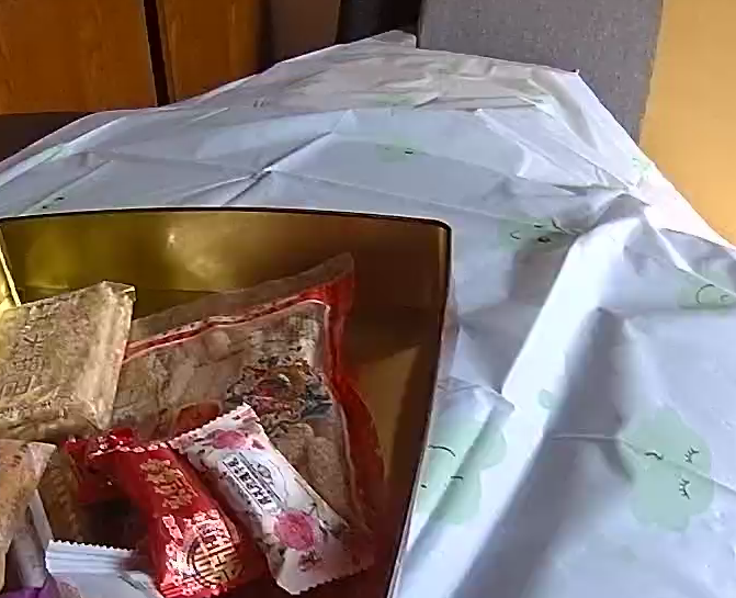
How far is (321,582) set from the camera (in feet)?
0.587

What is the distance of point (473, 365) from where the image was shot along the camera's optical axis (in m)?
0.308

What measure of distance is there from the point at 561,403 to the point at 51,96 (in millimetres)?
1033

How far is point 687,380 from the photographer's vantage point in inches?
12.13

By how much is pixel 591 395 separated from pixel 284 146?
13.99 inches

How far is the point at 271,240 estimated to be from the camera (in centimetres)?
34.9

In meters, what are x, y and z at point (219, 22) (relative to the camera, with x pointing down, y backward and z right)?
(-0.603, -1.333, -0.298)

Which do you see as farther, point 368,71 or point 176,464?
point 368,71

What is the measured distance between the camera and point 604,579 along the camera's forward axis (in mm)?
214

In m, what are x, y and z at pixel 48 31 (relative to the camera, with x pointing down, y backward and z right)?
(-0.477, -0.980, -0.510)

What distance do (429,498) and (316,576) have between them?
76 millimetres

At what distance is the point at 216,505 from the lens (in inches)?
7.88

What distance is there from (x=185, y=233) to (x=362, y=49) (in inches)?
26.85

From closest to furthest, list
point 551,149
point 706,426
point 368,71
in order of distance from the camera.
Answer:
point 706,426 < point 551,149 < point 368,71

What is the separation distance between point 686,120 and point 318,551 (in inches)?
35.49

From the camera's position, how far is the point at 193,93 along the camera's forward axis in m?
1.319

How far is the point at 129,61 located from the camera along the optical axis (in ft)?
3.802

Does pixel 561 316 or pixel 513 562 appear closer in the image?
pixel 513 562

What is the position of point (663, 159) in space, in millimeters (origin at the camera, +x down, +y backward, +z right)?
(-221, -909, 426)

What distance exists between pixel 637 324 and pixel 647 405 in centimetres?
6.6

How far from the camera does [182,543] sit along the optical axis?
0.612ft

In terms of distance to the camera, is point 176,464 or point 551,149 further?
point 551,149

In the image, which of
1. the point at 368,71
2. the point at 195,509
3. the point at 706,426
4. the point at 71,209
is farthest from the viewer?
the point at 368,71
